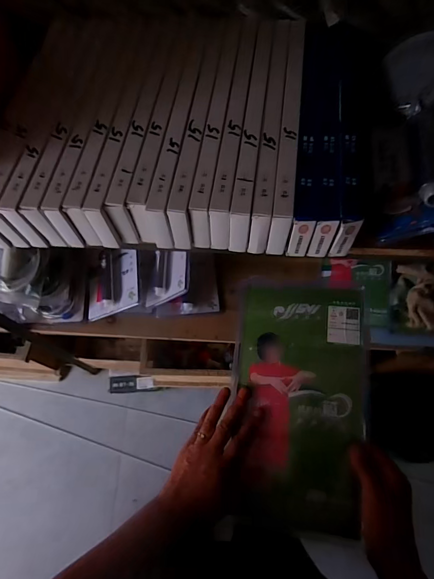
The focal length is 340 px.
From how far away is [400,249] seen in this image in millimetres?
403

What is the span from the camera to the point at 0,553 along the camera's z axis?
1.325 meters

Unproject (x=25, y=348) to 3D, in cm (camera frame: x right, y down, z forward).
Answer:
(-60.3, 18.7, 107.9)

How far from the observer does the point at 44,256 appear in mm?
788

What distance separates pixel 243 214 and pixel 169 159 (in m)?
0.104

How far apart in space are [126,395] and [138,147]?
3.780 ft

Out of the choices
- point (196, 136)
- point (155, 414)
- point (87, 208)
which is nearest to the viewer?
point (87, 208)

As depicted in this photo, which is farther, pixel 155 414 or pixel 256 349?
pixel 155 414

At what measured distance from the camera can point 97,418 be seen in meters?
1.355

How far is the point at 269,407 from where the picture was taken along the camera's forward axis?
442mm

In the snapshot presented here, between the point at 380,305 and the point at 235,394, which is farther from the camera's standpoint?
the point at 380,305

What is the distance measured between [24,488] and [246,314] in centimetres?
140.2

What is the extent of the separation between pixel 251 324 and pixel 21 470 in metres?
1.386

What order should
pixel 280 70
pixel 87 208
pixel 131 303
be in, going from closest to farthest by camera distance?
pixel 87 208 < pixel 280 70 < pixel 131 303

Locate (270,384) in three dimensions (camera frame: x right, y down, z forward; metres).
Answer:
(0.070, 0.126, 0.451)

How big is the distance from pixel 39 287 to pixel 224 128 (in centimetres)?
60.3

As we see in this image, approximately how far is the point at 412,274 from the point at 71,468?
55.20 inches

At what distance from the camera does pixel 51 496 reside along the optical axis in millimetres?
1359

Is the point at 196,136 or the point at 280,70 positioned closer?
the point at 196,136

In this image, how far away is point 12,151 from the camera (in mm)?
371

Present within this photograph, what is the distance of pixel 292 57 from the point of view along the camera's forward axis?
1.428 ft

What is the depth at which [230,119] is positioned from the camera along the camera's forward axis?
39.0 cm

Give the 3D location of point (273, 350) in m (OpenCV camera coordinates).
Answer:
(0.077, 0.083, 0.465)
